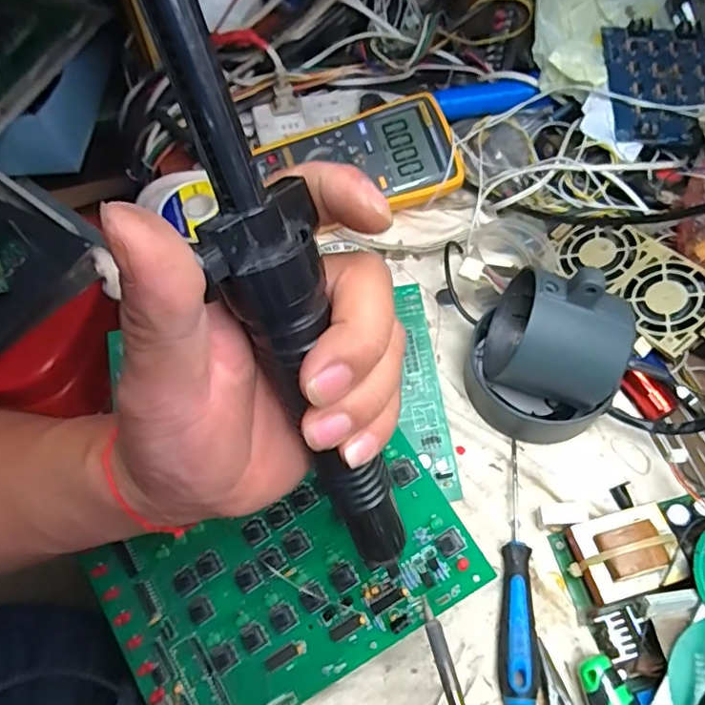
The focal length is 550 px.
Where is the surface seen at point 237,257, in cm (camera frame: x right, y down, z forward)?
(-3.2, -2.7, 15.8)

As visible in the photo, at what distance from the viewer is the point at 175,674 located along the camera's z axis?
0.328 m

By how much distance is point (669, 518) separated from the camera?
339 mm

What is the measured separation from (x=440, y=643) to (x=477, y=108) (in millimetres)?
463

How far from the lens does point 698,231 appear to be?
0.404m

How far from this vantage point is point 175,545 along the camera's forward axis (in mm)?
338

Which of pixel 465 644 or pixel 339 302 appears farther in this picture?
pixel 465 644

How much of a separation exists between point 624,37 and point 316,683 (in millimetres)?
569

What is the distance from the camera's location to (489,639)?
0.334 metres

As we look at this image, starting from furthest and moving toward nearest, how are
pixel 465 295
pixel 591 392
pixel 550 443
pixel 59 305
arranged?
pixel 59 305 → pixel 465 295 → pixel 550 443 → pixel 591 392

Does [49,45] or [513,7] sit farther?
[49,45]

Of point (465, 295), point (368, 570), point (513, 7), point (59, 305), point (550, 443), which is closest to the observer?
point (368, 570)

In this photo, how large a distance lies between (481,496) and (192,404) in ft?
0.874

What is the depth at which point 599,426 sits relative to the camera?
39.9cm

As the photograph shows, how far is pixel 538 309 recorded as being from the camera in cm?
33.7

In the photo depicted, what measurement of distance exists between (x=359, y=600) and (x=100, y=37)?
777mm

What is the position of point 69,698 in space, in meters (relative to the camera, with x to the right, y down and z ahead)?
(-0.208, 0.256, 0.416)

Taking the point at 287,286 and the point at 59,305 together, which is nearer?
the point at 287,286

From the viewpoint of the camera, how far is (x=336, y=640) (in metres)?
0.303

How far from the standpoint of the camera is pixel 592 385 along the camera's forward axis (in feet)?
1.156

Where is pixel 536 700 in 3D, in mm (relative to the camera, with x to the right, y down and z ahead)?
(107, 201, 309)

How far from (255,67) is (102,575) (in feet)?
1.543

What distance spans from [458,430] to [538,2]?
0.410m
